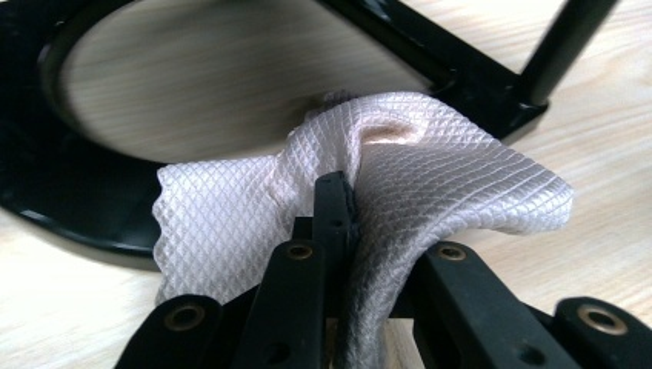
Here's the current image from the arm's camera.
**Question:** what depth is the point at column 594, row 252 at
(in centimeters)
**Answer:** 12.9

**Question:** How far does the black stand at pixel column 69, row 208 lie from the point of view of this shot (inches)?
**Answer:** 4.1

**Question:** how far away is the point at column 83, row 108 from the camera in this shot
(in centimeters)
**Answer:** 16.3

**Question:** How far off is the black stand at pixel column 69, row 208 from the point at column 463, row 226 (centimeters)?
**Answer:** 11.7

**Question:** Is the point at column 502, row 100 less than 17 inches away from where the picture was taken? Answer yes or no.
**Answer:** Yes.

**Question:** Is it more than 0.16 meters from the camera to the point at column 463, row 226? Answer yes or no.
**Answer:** No.

